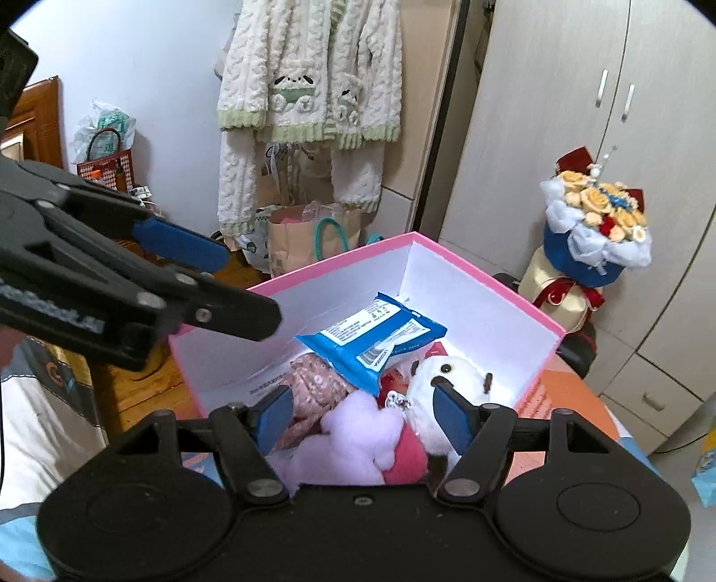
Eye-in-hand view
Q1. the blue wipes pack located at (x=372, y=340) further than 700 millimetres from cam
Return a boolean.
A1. False

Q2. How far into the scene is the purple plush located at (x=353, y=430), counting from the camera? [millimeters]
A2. Looks like 235 millimetres.

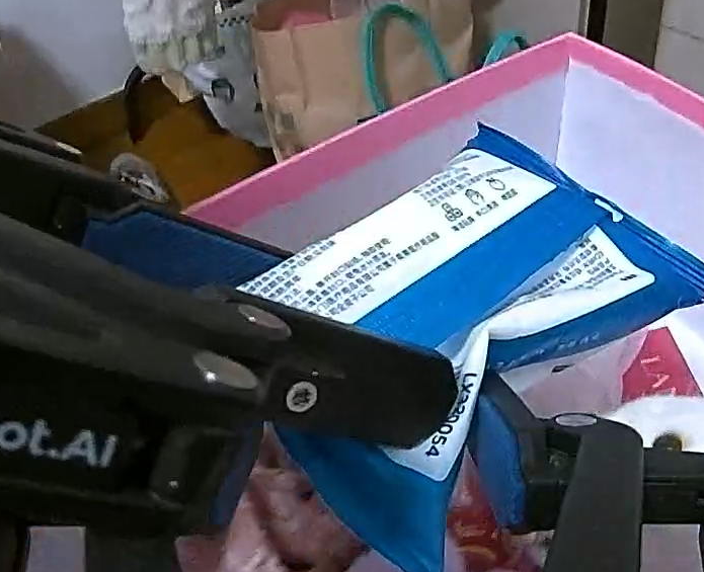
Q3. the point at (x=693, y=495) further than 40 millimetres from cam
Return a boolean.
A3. True

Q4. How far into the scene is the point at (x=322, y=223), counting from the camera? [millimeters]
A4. Looks like 264 millimetres.

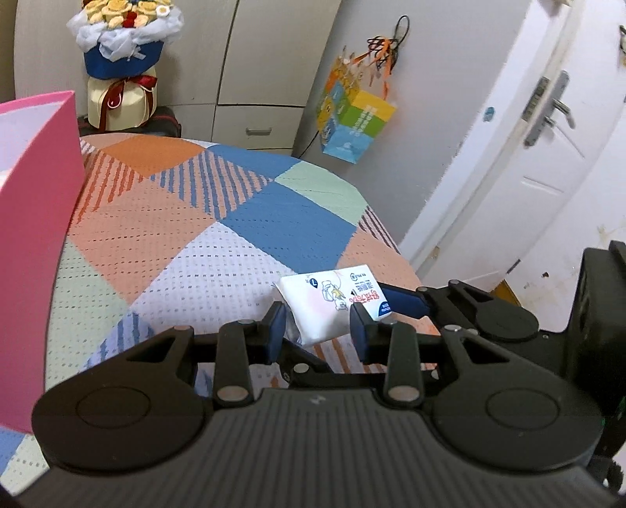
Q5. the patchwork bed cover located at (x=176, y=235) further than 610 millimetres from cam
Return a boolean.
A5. False

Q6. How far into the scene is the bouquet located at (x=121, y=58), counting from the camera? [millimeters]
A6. Looks like 409 millimetres.

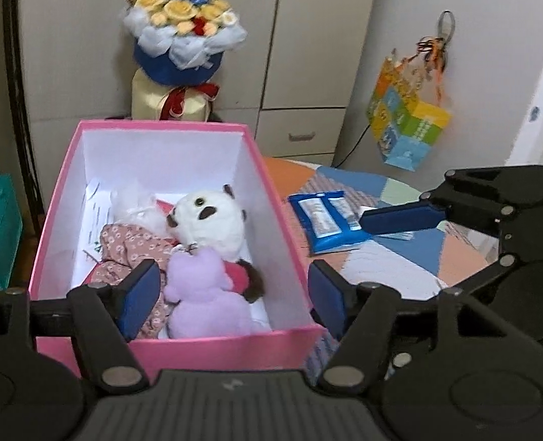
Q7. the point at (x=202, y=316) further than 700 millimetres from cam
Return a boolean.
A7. False

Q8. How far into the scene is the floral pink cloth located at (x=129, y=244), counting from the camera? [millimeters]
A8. Looks like 324 millimetres.

